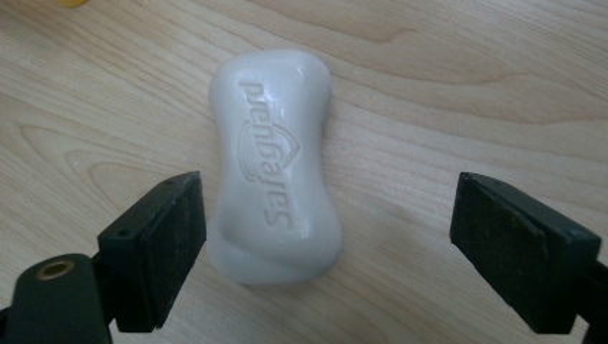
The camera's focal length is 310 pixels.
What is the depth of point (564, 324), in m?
0.064
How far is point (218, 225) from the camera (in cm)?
11.1
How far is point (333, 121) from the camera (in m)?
0.143
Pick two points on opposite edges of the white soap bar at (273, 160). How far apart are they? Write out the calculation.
Actual size ~ 8.7 cm
Edge pixels: (273, 50), (273, 283)
Size in pixels = 283 - 50 = 233 px
